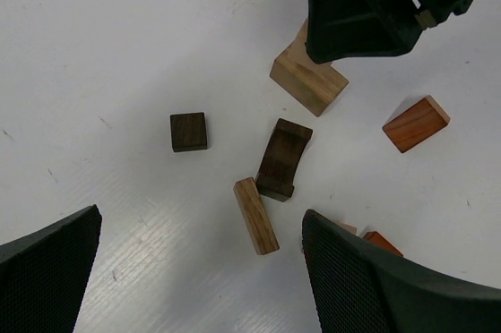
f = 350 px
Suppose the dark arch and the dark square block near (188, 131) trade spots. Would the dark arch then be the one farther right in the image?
no
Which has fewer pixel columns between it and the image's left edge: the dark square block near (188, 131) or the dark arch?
the dark square block
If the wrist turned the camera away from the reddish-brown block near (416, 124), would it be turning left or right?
left
